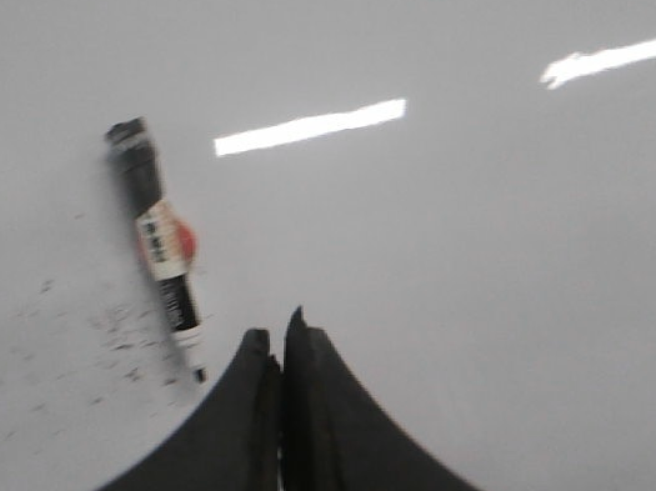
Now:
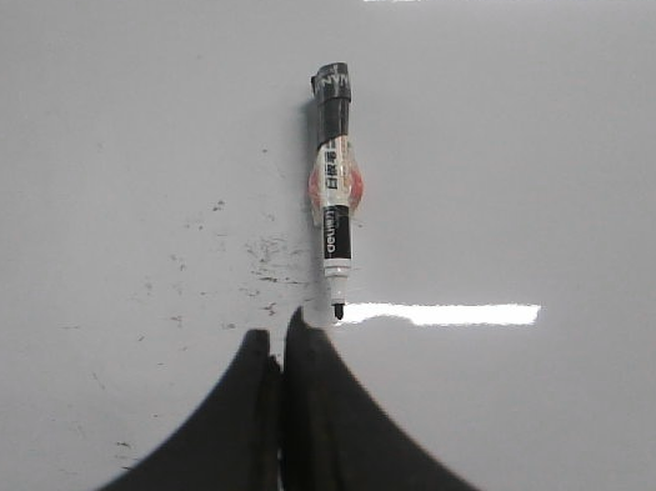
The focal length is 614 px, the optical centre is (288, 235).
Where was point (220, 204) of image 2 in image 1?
[48, 283]
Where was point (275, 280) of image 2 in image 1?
[130, 346]
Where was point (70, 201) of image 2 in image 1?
out of view
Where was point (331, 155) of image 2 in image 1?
[151, 227]
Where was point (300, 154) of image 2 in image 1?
[118, 212]
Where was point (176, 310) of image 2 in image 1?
[37, 400]
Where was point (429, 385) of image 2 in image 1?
hidden
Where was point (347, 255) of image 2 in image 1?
[196, 323]
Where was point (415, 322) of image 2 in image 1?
hidden
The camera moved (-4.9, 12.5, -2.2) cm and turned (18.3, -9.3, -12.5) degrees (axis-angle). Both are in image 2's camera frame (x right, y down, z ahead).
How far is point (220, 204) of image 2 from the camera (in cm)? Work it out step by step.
Match in image 1: (48, 283)
Lens distortion: small
Without the rotation = (48, 283) rotated by (-18.3, 9.3, 12.5) degrees = (119, 438)
Shift in y = 438 - 204 = 234 px
Pixels from centre = 438 - 235 = 203 px
Depth = (focal length * move down - pixels from centre * move ahead) / shift = (614 * 12.5 - 203 * (-2.2)) / 234 = (7675 - (-446.6)) / 234 = 8121.6 / 234 = 34.7 cm
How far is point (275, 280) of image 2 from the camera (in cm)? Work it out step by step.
Match in image 1: (130, 346)
Lens distortion: small
Without the rotation = (130, 346) rotated by (-18.3, 9.3, 12.5) degrees = (178, 529)
Shift in y = 529 - 280 = 249 px
Pixels from centre = 529 - 235 = 294 px
Depth = (focal length * move down - pixels from centre * move ahead) / shift = (614 * 12.5 - 294 * (-2.2)) / 249 = (7675 - (-646.8)) / 249 = 8321.8 / 249 = 33.4 cm
